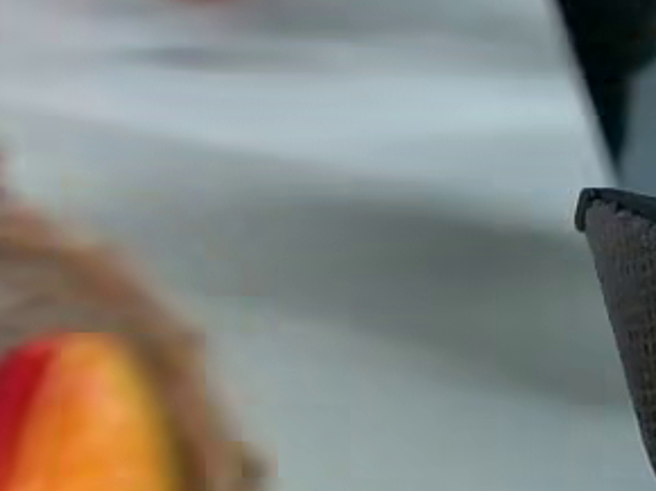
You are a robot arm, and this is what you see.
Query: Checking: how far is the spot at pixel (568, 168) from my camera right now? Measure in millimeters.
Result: 408 mm
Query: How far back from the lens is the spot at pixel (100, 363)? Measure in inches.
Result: 6.6 in
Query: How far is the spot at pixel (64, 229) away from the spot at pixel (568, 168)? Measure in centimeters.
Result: 25.8 cm
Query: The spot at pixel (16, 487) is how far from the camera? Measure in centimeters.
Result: 15.1 cm
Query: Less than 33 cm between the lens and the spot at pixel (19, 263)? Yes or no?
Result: Yes
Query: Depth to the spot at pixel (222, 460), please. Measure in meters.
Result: 0.170 m
